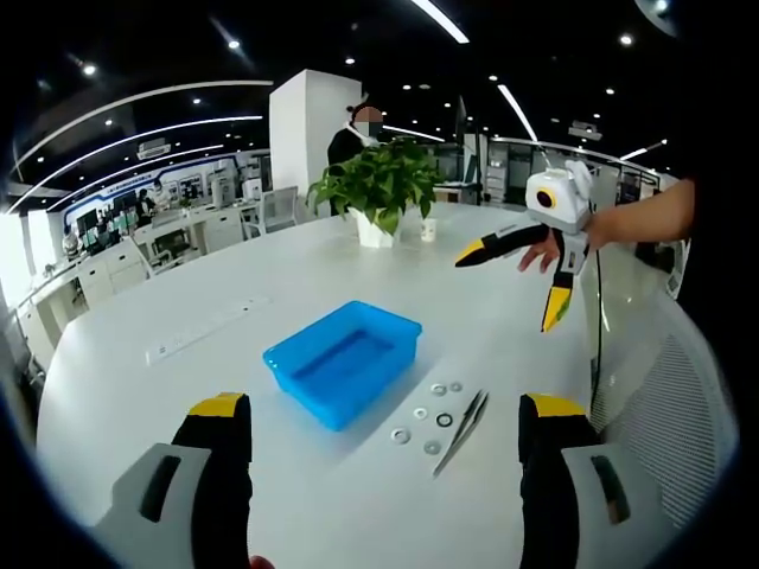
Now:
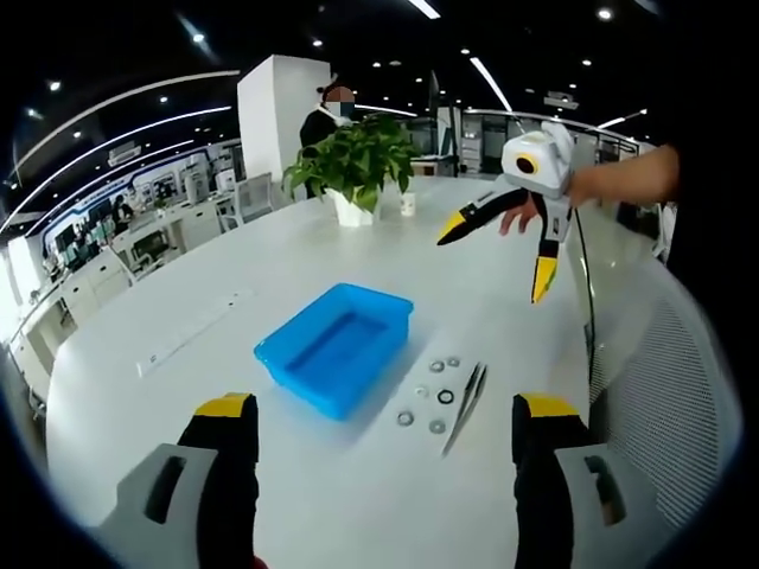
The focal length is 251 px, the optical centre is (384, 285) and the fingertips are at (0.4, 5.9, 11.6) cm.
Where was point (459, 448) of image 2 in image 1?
[453, 468]
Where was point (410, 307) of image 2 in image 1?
[419, 330]
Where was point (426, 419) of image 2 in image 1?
[422, 439]
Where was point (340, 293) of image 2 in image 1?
[354, 310]
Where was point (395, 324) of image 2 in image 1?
[403, 345]
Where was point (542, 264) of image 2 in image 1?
[555, 294]
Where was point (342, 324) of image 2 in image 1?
[352, 340]
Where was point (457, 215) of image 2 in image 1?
[477, 241]
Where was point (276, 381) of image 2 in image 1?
[281, 387]
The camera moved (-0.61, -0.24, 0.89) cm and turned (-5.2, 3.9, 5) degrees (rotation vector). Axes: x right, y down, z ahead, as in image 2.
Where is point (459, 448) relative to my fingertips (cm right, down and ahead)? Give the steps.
Same point in image 1: (453, 468)
Lens distortion: too large to triangulate
Depth ≈ 19.0 cm
Right of the camera ≈ 7.0 cm
Down from the camera ≈ 15.2 cm
From the fingertips = (right, down, depth) − fingertips = (7.0, 15.2, 19.0) − (0.4, 5.9, 11.6) = (6.6, 9.3, 7.4) cm
Would closing now pinch that exact spot? no
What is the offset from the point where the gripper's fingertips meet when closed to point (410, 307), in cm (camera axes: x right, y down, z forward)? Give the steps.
Same point in image 1: (419, 330)
Lens distortion: small
Without the rotation = (419, 330) rotated by (5.2, -3.9, -5) degrees = (404, 304)
Shift in x = 404 − 410 = -6 px, too small to triangulate
Depth ≈ 30.5 cm
Right of the camera = (x − centre x) × depth ÷ focal length = (410 − 384) × 30.5 ÷ 251 = 3.2 cm
Down from the camera = (y − centre y) × depth ÷ focal length = (307 − 285) × 30.5 ÷ 251 = 2.7 cm
From the fingertips = (right, down, depth) − fingertips = (3.2, 2.7, 30.5) − (0.4, 5.9, 11.6) = (2.8, -3.2, 18.9) cm
Would closing now pinch that exact spot? no
